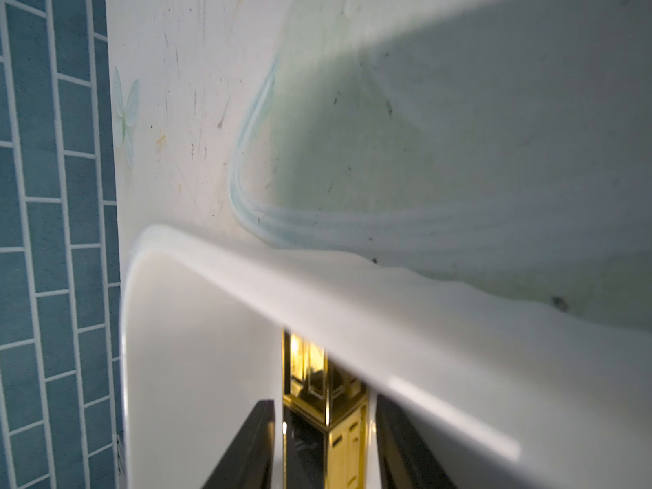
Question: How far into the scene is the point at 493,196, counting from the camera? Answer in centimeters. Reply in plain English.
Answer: The z-distance from the camera to the point at 493,196 is 7.3 cm.

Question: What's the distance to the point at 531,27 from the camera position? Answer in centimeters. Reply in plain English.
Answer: The estimated depth of the point at 531,27 from the camera is 6.8 cm.

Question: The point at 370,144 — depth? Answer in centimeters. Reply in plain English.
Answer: The point at 370,144 sits 9.8 cm from the camera.

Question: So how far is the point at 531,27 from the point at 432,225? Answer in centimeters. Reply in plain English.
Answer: distance from the point at 531,27 to the point at 432,225 is roughly 4.8 cm

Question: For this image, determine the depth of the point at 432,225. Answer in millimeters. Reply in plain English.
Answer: From the viewpoint of this photo, the point at 432,225 is 84 mm away.

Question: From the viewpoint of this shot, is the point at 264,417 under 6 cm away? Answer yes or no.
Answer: No

